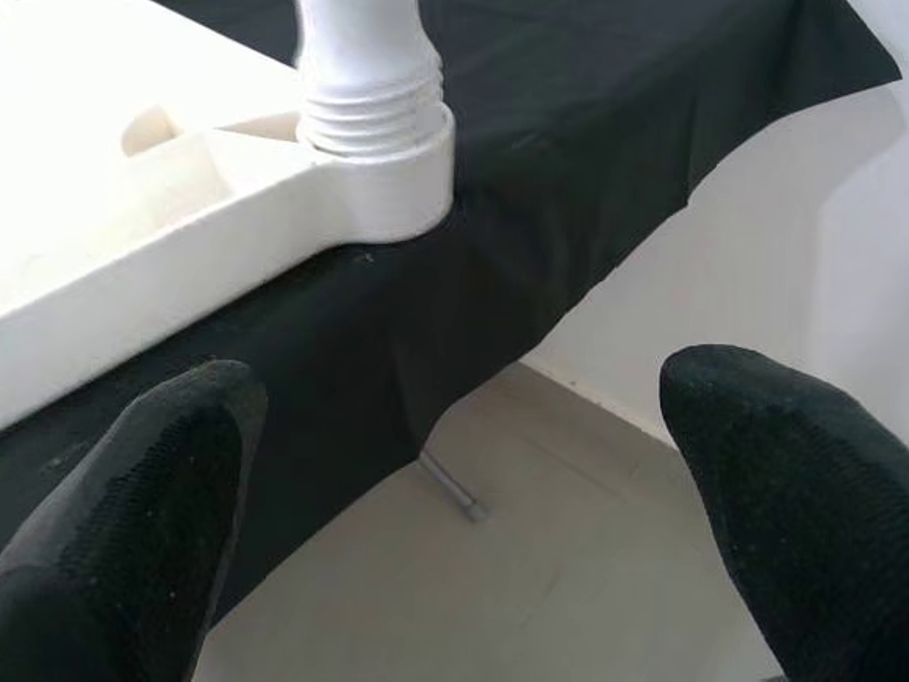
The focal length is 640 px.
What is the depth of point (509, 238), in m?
0.300
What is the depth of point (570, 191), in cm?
32.7
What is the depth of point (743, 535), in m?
0.081
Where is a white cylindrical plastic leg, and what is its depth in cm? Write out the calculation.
Pixel: (370, 63)
Opposite edges: (299, 46), (427, 37)
Size in the image = √((427 - 299)² + (46 - 37)²) = 128 px
Physical size ≈ 4.5 cm
Distance = focal length · physical size / size in the image = 640 · 4.5 / 128 = 22.5 cm
